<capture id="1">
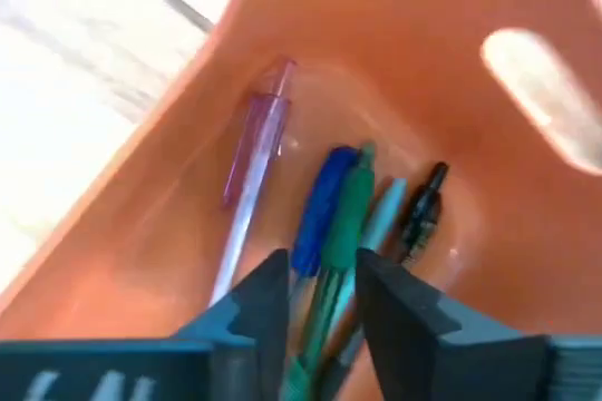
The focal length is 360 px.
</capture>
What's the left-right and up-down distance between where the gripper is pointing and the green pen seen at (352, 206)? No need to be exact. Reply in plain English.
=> 1 cm to the right and 1 cm up to line up with the green pen seen at (352, 206).
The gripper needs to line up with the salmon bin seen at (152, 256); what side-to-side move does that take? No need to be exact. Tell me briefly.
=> Close to 6 cm to the left.
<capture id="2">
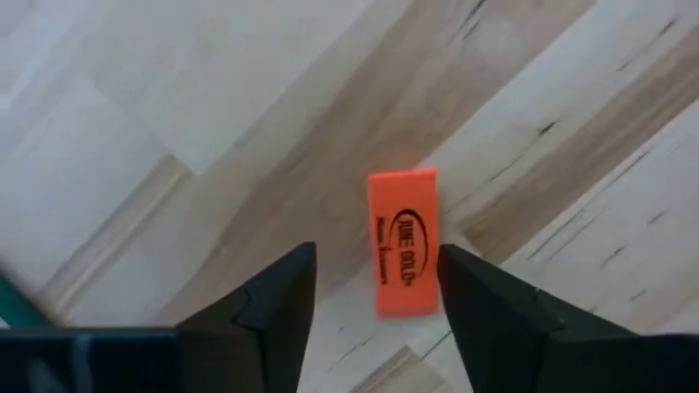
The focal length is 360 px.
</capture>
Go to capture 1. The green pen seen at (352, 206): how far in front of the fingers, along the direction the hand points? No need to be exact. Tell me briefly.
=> Around 3 cm forward.
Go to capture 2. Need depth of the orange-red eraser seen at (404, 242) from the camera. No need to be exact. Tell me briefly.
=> Around 11 cm.
